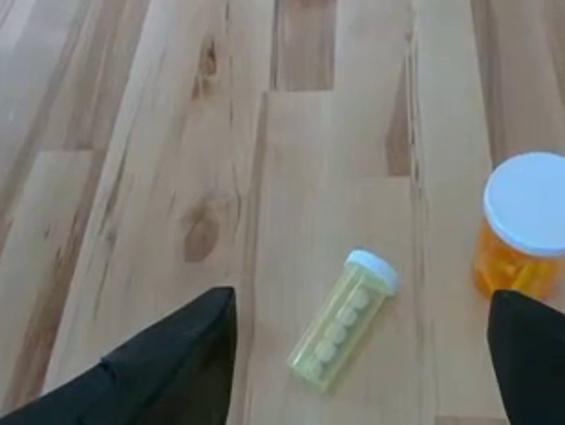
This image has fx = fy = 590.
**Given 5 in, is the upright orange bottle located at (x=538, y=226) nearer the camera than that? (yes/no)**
no

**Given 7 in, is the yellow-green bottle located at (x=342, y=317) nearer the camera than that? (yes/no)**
no

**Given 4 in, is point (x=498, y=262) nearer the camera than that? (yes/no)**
no

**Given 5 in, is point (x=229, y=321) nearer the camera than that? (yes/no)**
yes

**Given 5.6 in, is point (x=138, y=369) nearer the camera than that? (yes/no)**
yes

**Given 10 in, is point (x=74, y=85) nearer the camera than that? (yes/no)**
no

